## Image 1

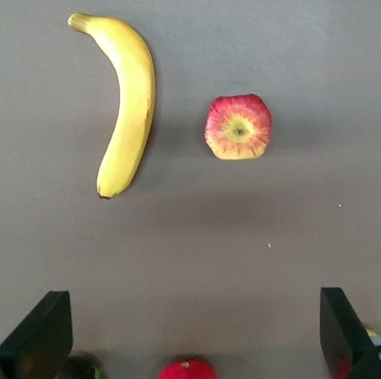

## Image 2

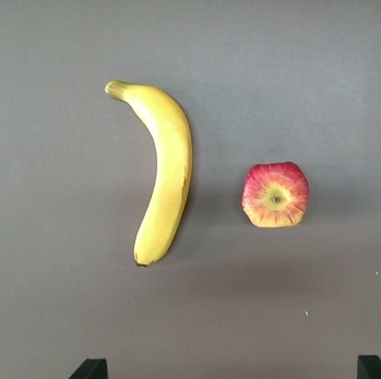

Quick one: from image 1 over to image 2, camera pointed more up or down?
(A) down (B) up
(B)
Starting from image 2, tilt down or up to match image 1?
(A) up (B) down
(B)
